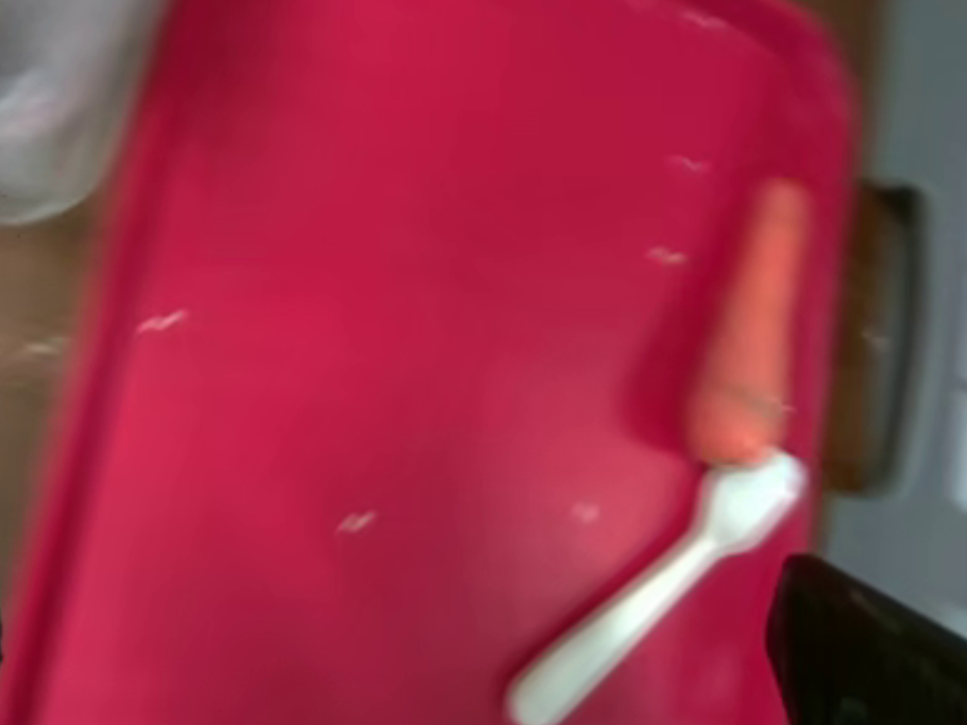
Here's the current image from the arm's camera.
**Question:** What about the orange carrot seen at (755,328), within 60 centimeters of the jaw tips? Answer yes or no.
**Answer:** yes

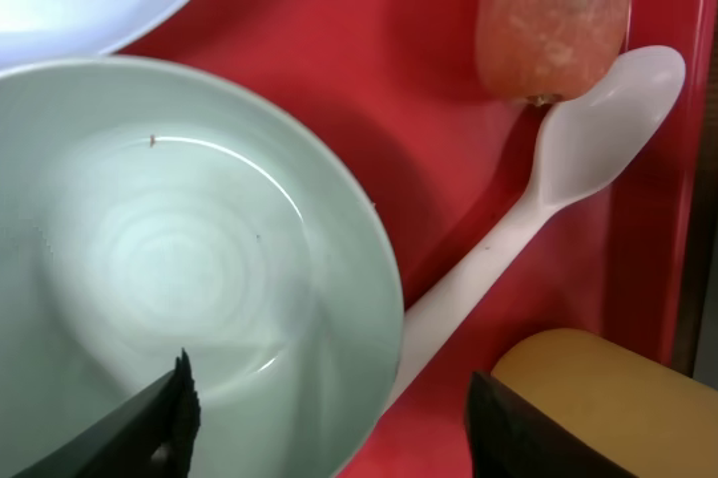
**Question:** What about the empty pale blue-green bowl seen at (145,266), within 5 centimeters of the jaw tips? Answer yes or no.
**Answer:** no

